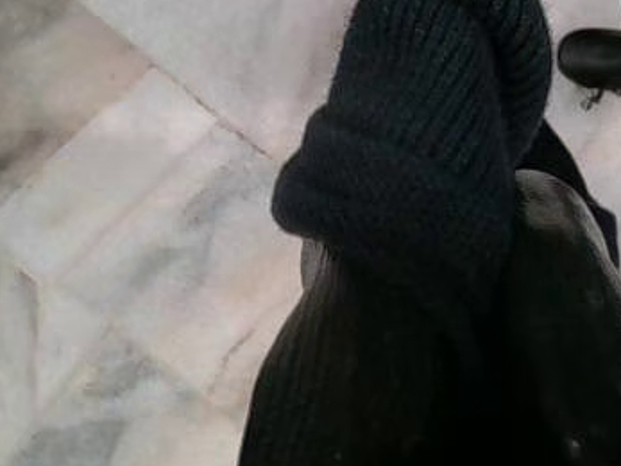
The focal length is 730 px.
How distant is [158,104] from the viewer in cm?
87.0

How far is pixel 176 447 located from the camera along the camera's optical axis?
2.858 feet

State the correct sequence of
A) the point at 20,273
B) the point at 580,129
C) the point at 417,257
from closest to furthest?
the point at 417,257 → the point at 580,129 → the point at 20,273

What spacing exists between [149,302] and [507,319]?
2.762 ft

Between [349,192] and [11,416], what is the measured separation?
0.954 meters

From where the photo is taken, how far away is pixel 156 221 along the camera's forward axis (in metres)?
0.872

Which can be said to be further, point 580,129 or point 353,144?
point 580,129

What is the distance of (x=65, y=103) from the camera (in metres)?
0.902

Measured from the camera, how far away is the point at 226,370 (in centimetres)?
85.4

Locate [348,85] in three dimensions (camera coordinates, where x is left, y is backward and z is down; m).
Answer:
(-0.004, -0.067, -0.014)

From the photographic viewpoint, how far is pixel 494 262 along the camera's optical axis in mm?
64

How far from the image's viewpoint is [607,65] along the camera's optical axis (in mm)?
682

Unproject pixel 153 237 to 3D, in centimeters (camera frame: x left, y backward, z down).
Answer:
(18.0, -87.4, 0.3)

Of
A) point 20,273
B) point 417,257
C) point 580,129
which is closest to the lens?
point 417,257

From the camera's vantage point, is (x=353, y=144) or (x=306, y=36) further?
(x=306, y=36)

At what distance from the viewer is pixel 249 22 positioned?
2.761ft

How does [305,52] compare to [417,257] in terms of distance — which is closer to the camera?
[417,257]

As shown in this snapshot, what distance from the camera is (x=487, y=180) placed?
0.210 ft

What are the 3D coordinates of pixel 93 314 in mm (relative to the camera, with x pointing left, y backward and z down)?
(250, -894, 92)

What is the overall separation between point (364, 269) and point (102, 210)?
0.863 metres

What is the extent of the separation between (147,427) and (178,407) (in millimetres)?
43

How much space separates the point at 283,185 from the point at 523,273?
24 millimetres

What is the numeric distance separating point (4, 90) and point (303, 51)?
381 mm
